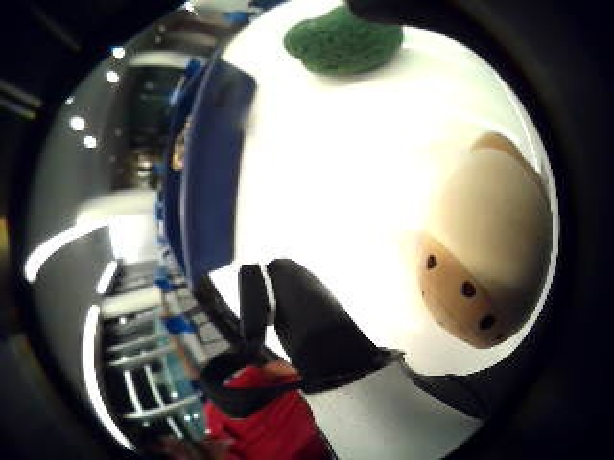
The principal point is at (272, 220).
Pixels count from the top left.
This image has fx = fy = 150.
Question: How far does the camera sit from pixel (185, 230), in centimetres? Just the number.
Answer: 19.5

Question: Which is nearer in depth, pixel (213, 154) or pixel (250, 242)?
Answer: pixel (213, 154)

Question: Between pixel (221, 204) and pixel (269, 144), which is at greater depth?
Answer: pixel (221, 204)

Question: Pixel (256, 102) or pixel (167, 192): which one is farther away from the camera?
Answer: pixel (167, 192)

Question: Distance, pixel (250, 242) to pixel (269, 144), in centimetres? Just the number.
Answer: 15.5

Question: Compute the norm of the vector from pixel (221, 204) to pixel (167, 192). I need it in centimetres. Just the number.
Answer: 22.9

Question: distance from pixel (256, 102) to pixel (213, 154), in centimetres? Just the number.
Answer: 11.7

